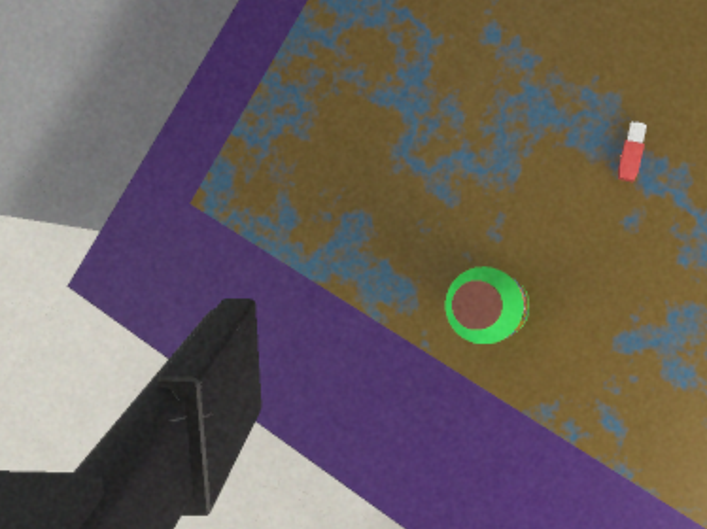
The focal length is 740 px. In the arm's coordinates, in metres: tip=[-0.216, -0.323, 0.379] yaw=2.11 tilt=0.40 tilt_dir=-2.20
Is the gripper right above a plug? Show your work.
Plug: at (632, 152)
Spot straight below the gripper: (549, 321)
Gap right in the image ≈ 0.059 m
Gap up in the image ≈ 0.126 m
Image right, in the arm's axes = (cos(yaw), sin(yaw)) = (cos(2.11), sin(2.11)) = (-0.513, 0.858)
Image up, in the arm's axes = (-sin(yaw), cos(yaw)) = (-0.858, -0.513)
Move = gap right × image right + gap up × image up = 0.059 × (-0.513, 0.858) + 0.126 × (-0.858, -0.513) = (-0.138, -0.014) m
Target = tip + move = (-0.216, -0.323) + (-0.138, -0.014) = (-0.354, -0.337) m
Length of the move = √((-0.138)² + (-0.014)²) = 0.139 m
Lined up (within 0.02 m)? 0.139 ≥ 0.02, so no
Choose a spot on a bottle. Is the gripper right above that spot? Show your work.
Bottle: at (486, 305)
Spot straight below the gripper: (549, 321)
Gap right in the image ≈ -0.034 m
Gap up in the image ≈ 0.011 m
Image right, in the arm's axes = (cos(yaw), sin(yaw)) = (cos(2.11), sin(2.11)) = (-0.513, 0.858)
Image up, in the arm's axes = (-sin(yaw), cos(yaw)) = (-0.858, -0.513)
Move = gap right × image right + gap up × image up = -0.034 × (-0.513, 0.858) + 0.011 × (-0.858, -0.513) = (0.008, -0.035) m
Target = tip + move = (-0.216, -0.323) + (0.008, -0.035) = (-0.208, -0.358) m
Length of the move = √(0.008² + (-0.035)²) = 0.036 m
Lined up (within 0.02 m)? 0.036 ≥ 0.02, so no
